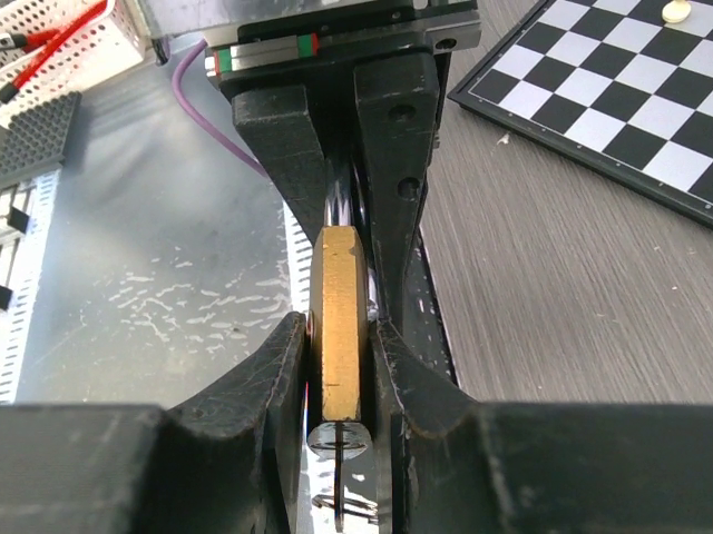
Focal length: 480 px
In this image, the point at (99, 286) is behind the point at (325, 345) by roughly 17 inches.
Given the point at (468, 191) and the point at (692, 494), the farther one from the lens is the point at (468, 191).
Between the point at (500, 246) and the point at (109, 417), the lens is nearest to the point at (109, 417).
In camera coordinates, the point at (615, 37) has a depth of 18 inches.
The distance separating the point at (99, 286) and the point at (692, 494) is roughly 24 inches.
